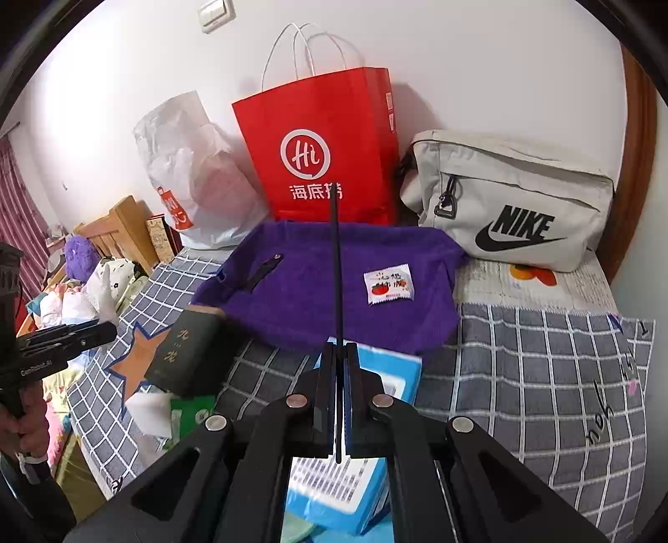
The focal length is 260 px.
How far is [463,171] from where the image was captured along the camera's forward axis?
11.36 inches

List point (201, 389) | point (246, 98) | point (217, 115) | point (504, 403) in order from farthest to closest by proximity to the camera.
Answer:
point (217, 115) → point (246, 98) → point (201, 389) → point (504, 403)

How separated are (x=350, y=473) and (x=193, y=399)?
0.173 metres

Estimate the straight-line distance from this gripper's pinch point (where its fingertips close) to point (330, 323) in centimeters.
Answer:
18.7

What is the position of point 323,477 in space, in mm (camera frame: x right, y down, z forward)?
(-12, 140, 148)

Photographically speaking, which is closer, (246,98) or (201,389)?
(201,389)

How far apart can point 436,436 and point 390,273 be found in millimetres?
297

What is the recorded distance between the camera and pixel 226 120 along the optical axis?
0.449 meters

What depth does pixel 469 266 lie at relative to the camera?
34.4 centimetres

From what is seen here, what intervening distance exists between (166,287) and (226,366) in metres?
0.287

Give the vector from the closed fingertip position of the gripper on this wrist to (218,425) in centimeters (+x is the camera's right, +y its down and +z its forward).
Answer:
(-3.8, 0.6, -6.6)

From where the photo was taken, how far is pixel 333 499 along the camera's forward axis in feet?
0.441

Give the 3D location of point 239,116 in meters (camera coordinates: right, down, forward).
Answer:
(-0.166, -0.276, 0.335)

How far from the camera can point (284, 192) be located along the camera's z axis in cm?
42.4

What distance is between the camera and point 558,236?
0.847 feet

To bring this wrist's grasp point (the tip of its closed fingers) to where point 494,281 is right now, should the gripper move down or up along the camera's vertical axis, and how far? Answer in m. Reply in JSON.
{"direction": "up", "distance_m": 0.041}

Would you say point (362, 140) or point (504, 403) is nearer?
point (504, 403)

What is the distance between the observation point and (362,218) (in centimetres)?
40.1

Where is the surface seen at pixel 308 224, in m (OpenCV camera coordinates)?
(-0.053, -0.102, 0.428)

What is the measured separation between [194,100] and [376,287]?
0.440 meters

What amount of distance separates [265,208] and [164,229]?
1.812 ft

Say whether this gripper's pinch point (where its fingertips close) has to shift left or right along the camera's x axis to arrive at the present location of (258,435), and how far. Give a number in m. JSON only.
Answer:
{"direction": "left", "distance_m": 0.024}

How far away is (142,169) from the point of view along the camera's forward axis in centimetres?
63.6

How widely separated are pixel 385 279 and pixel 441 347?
4.84 inches

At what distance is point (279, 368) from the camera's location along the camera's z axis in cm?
28.5

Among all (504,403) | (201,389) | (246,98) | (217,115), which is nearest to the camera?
(504,403)

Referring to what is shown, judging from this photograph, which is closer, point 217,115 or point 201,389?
point 201,389
